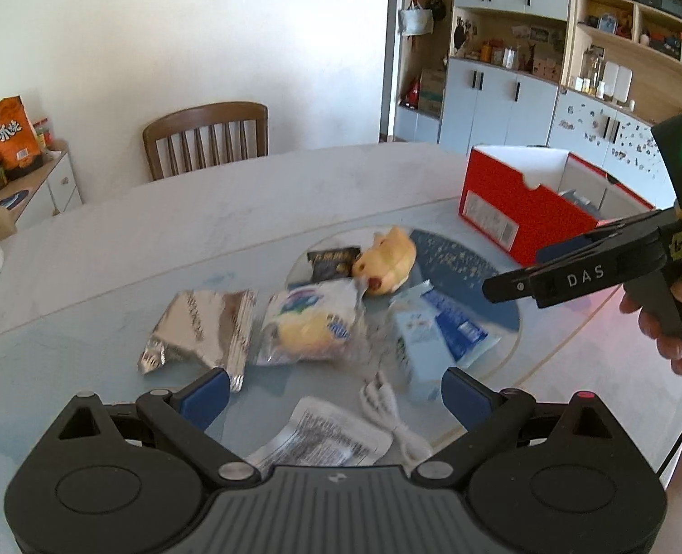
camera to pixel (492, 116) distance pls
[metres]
2.101
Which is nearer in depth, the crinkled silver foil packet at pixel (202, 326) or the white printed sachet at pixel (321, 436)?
white printed sachet
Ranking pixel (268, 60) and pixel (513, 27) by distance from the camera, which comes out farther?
pixel (513, 27)
